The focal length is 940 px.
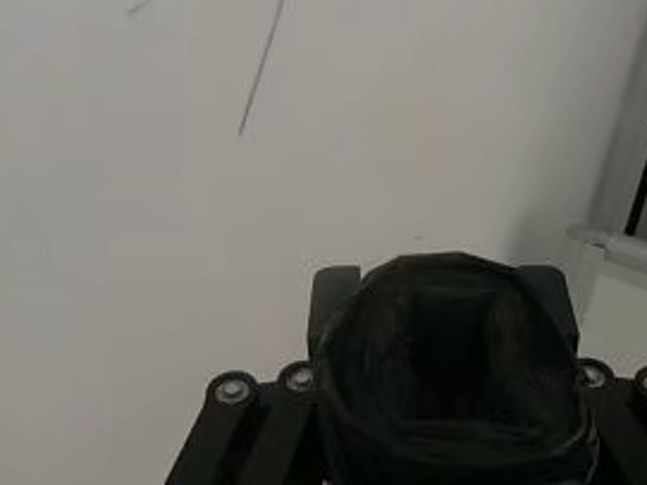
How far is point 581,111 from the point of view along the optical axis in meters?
0.84

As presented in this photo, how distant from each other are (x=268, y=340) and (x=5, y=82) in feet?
0.74

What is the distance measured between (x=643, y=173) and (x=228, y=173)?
0.74 meters

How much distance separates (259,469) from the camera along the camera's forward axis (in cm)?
14.3

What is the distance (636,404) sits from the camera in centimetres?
14.9

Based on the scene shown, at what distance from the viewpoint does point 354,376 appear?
146 millimetres

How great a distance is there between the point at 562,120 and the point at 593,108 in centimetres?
9.4

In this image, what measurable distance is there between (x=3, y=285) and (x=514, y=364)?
0.19 meters

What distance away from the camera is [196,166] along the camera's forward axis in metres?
0.35

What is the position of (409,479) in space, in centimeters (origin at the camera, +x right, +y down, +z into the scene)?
(1.2, 3.3, 13.1)

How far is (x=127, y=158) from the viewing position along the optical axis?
315 mm

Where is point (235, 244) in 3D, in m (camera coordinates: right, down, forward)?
(-0.036, 0.001, 0.395)

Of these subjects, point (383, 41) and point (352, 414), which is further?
point (383, 41)

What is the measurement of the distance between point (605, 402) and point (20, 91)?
0.18 meters

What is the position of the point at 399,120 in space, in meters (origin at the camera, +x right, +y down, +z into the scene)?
(0.041, -0.064, 0.489)

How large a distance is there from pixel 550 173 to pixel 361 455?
714mm

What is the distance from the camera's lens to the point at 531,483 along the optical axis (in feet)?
0.43

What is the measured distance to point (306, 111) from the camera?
40.2cm

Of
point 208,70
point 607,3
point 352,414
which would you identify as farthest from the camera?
point 607,3

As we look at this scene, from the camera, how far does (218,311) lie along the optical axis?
1.329 ft

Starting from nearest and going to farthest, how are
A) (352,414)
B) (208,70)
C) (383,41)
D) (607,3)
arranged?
(352,414) < (208,70) < (383,41) < (607,3)

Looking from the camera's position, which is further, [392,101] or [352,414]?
[392,101]

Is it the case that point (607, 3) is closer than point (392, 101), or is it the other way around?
point (392, 101)
